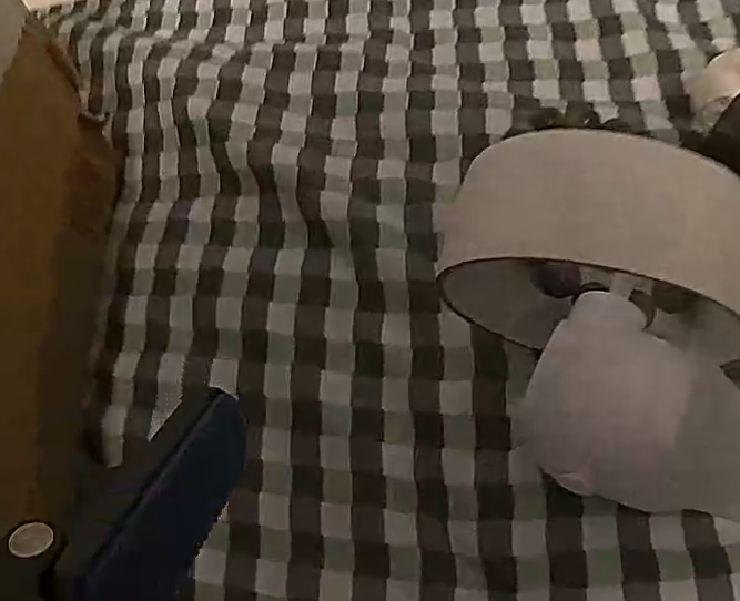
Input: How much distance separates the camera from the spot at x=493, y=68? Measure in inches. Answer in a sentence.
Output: Measured from the camera, the spot at x=493, y=68 is 9.4 inches away.
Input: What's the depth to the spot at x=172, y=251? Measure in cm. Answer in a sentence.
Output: The spot at x=172, y=251 has a depth from the camera of 23.7 centimeters.
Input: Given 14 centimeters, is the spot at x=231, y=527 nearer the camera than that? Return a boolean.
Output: False
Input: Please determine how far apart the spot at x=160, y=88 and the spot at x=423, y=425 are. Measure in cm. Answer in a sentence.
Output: The 3D distance between the spot at x=160, y=88 and the spot at x=423, y=425 comes to 16.6 centimeters.
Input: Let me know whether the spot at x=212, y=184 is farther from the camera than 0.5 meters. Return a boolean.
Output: False
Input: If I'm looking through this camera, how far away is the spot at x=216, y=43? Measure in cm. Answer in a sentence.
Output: The camera sees the spot at x=216, y=43 at a depth of 27.2 centimeters.
